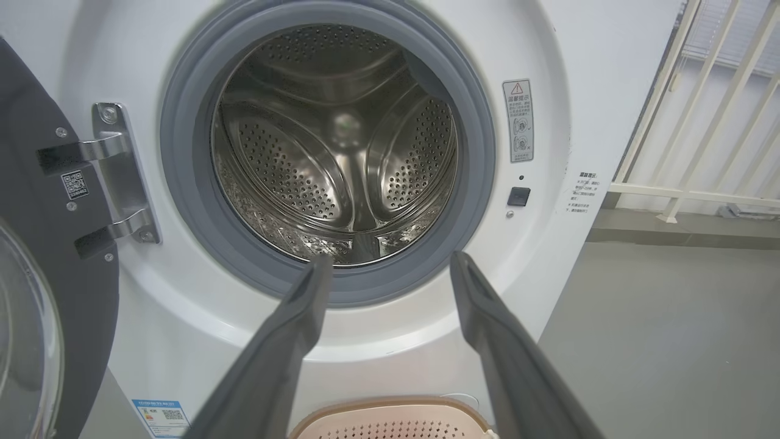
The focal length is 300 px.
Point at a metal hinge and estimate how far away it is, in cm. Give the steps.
Pixel: (109, 151)
Endpoints: (95, 104), (131, 234)
Span in pixels = sqrt((131 - 95)**2 + (234 - 104)**2) = 135 px
True span ~ 11.3 cm
Distance from the camera = focal length * true span / span in pixels = 300 * 11.3 / 135 = 25.1 cm
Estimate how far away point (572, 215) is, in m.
0.32
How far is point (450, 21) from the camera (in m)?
0.24
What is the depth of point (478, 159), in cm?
29.4
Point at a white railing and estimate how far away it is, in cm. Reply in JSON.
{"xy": [662, 169], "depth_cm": 128.6}
